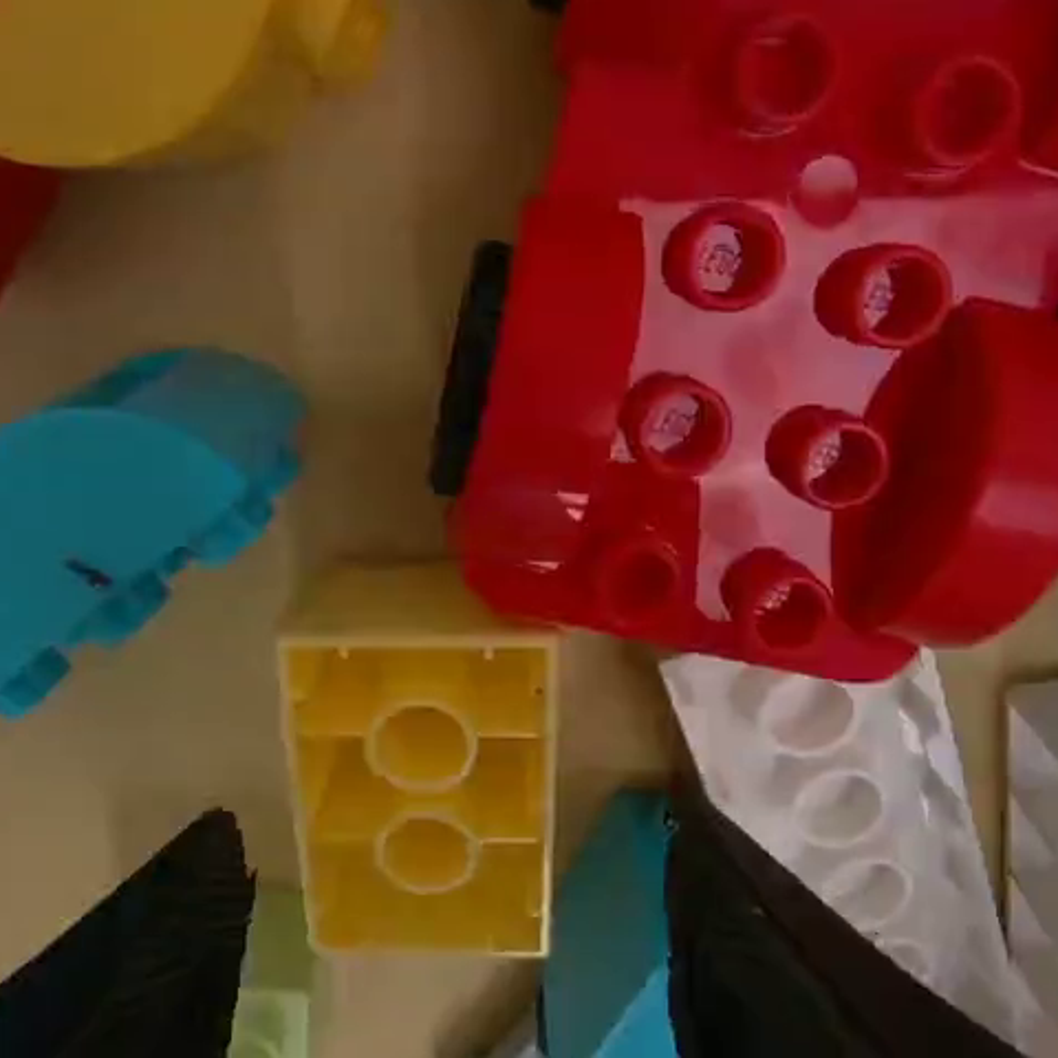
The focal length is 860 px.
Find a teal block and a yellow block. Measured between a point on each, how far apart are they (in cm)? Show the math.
Teal block: at (605, 937), depth ≈ 11.6 cm
Yellow block: at (422, 805), depth ≈ 10.6 cm
Difference in the image plane ≈ 3.3 cm
Depth difference = 11.6 - 10.6 = 1.0 cm
Total distance = √(difference in the image plane² + depth difference²) = √(3.3² + 1.0²) = 3.4 cm
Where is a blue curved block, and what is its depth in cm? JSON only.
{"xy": [16, 552], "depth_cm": 8.6}
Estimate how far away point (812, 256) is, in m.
0.08
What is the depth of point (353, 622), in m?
0.10
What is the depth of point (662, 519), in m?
0.09
